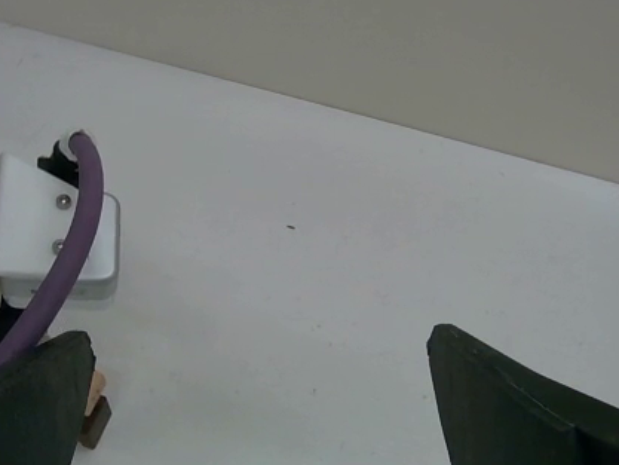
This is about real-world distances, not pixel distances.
Input: distance from pixel column 403, row 320 to pixel column 89, row 318? Tell me briefly.
Output: My estimate is 26.0cm.
Input: What's the z-distance of pixel column 403, row 320 from the camera? Tell me briefly.
Output: 50.1cm.
Input: Need depth of pixel column 459, row 406 from the camera. Tell me briefly.
Output: Around 12.6cm.
